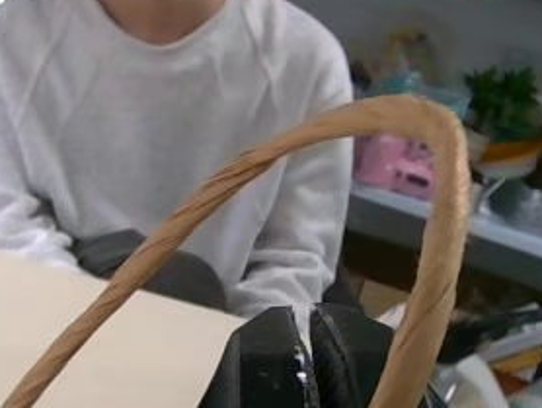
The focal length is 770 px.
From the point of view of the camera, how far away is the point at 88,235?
3.040 feet

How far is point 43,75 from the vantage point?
875 millimetres

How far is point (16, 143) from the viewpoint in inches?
35.73

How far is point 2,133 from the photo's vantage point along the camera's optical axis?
90.3 cm

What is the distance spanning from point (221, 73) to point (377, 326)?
2.627ft

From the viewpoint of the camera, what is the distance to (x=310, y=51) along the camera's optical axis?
881 mm

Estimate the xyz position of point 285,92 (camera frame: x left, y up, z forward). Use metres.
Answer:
(-0.015, 0.122, 0.876)

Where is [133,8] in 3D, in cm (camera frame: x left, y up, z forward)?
(14.8, 20.8, 84.1)

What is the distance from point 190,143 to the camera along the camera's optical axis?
88.1 centimetres

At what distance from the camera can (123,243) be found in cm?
85.6

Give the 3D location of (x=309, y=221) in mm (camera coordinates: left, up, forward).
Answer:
(-45, -22, 959)

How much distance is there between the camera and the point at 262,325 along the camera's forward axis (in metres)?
0.086

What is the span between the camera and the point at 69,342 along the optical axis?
11.8 centimetres
